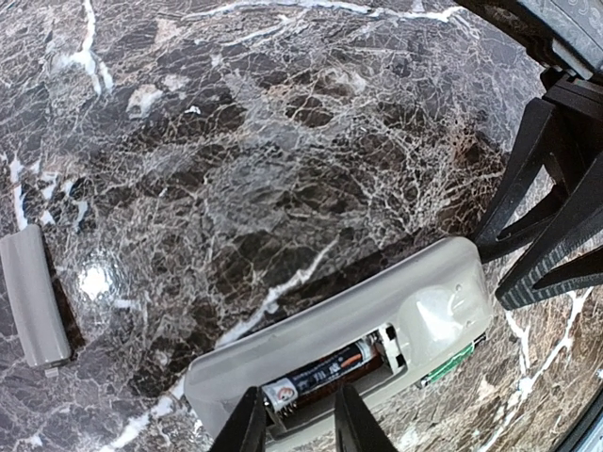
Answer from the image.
**Question:** From where this photo was taken, how far away is the point at (484, 42)? Give it in m.
**Answer:** Looking through the camera, the point at (484, 42) is about 0.157 m away.

**Question:** camera to the point at (102, 420) distance pls
Give it in m.
**Answer:** Along the camera's viewing axis, the point at (102, 420) is 0.106 m out.

**Question:** Can you tell how far the point at (263, 372) is from the camera? Give it in m.
**Answer:** The range from the camera to the point at (263, 372) is 0.101 m.

**Question:** Camera distance of the point at (61, 37)? Give it in m.
**Answer:** From the viewpoint of this photo, the point at (61, 37) is 0.109 m away.

**Question:** In this picture, how far from the camera is the point at (413, 321)? Give it in m.
**Answer:** From the viewpoint of this photo, the point at (413, 321) is 0.111 m away.

